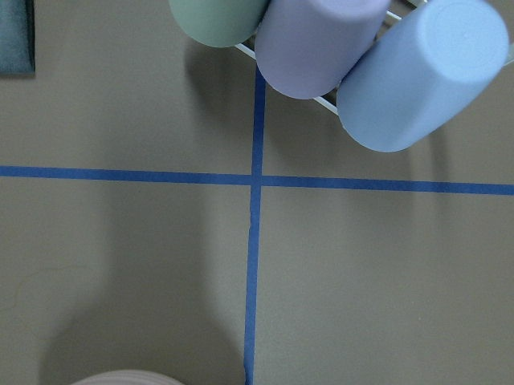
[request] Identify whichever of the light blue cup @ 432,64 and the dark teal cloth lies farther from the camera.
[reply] the dark teal cloth
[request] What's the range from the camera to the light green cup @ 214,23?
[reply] ~26.6 centimeters
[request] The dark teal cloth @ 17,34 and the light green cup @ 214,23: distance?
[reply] ~20.7 centimeters
